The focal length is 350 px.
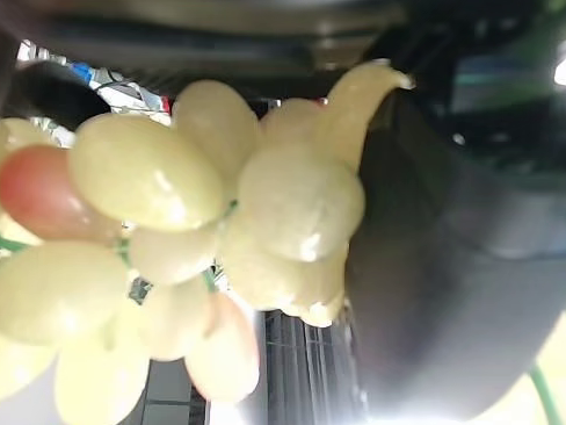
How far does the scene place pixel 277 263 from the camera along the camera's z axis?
0.250 ft

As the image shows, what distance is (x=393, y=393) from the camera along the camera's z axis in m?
0.075

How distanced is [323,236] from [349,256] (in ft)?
0.037

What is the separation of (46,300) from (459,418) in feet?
0.306

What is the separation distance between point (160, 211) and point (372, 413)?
6.5 cm

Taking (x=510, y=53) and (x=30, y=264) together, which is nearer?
(x=510, y=53)

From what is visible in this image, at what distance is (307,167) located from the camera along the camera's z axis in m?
0.063

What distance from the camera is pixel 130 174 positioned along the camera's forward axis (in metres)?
0.075

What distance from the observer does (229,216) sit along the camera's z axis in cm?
7.8

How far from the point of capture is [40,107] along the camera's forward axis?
0.091 m

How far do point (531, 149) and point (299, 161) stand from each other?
0.034 metres

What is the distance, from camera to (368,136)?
0.196 ft

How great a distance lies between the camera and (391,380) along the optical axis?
7.3cm

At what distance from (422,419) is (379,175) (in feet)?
0.180

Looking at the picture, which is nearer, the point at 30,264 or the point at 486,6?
the point at 486,6

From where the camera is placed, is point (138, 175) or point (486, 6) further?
point (138, 175)

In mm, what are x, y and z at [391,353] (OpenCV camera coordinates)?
(21, 27, 70)

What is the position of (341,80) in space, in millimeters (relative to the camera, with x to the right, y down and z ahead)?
(10, -23, 62)

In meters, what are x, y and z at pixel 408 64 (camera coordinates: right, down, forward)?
(0.019, -0.023, 0.055)

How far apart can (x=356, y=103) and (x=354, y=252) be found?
28 millimetres

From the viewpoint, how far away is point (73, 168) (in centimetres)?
7.9
